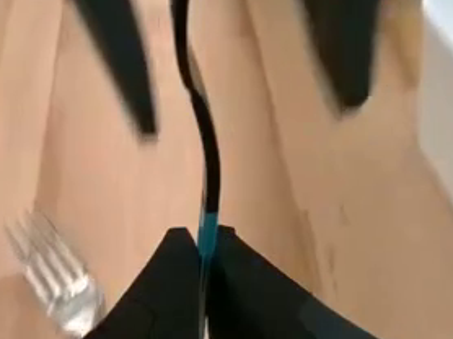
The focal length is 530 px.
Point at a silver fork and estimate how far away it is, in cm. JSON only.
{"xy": [59, 279], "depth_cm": 25.9}
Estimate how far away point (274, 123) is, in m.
0.29
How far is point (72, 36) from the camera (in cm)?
38.1
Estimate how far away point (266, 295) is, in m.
0.07
